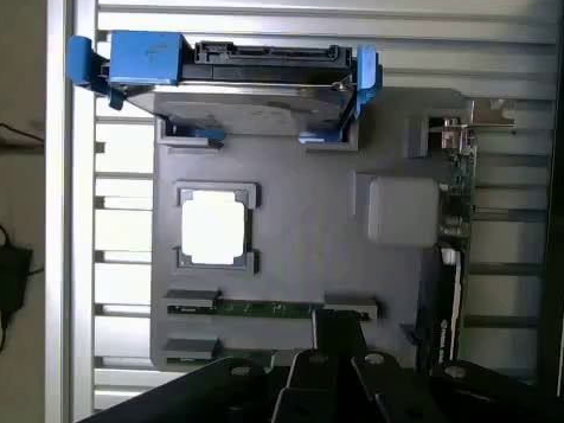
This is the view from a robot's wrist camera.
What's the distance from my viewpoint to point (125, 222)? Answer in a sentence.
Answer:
In this image, the depth of point (125, 222) is roughly 34.6 cm.
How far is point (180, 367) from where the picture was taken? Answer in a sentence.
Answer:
In camera coordinates, point (180, 367) has a depth of 34.4 cm.
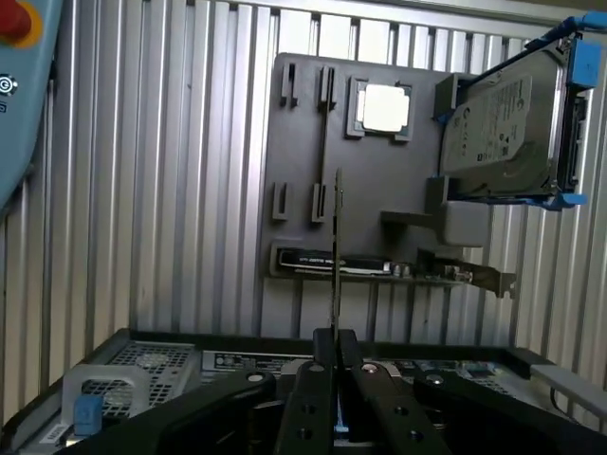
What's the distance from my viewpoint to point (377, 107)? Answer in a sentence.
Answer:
In this image, the depth of point (377, 107) is roughly 35.1 cm.
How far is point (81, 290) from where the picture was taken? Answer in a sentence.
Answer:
In camera coordinates, point (81, 290) has a depth of 35.2 cm.
